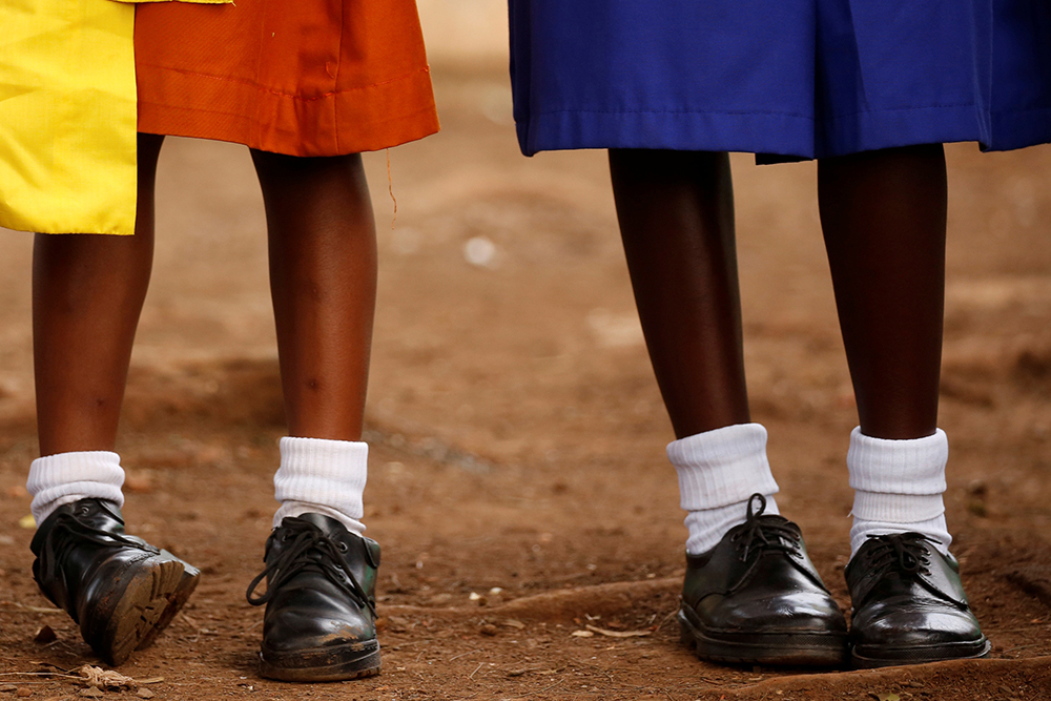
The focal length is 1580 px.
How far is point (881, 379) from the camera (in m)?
1.090
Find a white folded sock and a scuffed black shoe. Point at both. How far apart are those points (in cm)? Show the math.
White folded sock: at (721, 480), depth ≈ 113.0 cm
Scuffed black shoe: at (760, 599), depth ≈ 108.0 cm
Offset across the image ≈ 8.0 cm
Depth offset = 113.0 − 108.0 = 5.0 cm
Total distance = √(offset across the image² + depth offset²) = √(8.0² + 5.0²) = 9.4 cm
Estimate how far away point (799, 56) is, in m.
1.053
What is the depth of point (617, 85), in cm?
105.8
